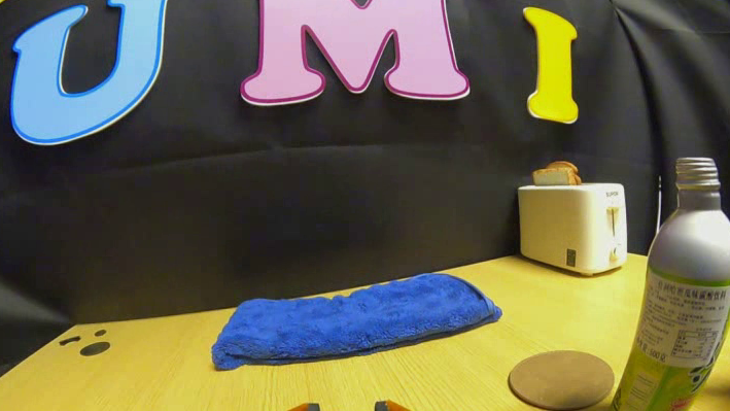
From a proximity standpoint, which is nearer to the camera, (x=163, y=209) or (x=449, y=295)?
(x=449, y=295)

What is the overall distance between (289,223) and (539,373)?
0.410 metres

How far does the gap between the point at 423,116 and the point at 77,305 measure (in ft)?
2.418

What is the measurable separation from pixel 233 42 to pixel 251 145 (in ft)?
0.664

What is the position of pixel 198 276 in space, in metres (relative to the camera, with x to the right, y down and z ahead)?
(-0.270, 0.122, 0.478)

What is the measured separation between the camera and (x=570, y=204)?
49.6 centimetres

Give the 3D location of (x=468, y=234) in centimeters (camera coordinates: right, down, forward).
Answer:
(19.6, 5.7, 60.5)

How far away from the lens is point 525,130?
60.1cm

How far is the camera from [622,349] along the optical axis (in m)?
0.222

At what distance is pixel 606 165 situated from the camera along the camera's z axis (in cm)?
67.0

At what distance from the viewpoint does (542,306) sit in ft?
1.244

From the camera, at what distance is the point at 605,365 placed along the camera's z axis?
0.200 m

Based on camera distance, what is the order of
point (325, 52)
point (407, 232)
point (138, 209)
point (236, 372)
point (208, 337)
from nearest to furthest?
point (236, 372) < point (208, 337) < point (138, 209) < point (325, 52) < point (407, 232)

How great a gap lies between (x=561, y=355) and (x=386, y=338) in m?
0.180

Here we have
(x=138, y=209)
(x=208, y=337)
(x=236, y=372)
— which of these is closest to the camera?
(x=236, y=372)

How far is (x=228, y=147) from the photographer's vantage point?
1.512 feet

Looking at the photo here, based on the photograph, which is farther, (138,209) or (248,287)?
(248,287)

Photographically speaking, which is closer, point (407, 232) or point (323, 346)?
point (323, 346)

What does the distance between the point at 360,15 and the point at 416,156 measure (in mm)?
301

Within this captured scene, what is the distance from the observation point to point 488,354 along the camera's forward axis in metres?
0.276

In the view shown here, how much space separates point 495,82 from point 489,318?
48.8 centimetres

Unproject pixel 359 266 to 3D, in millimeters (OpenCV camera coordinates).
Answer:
(-9, 114, 548)

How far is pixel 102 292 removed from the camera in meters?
0.431
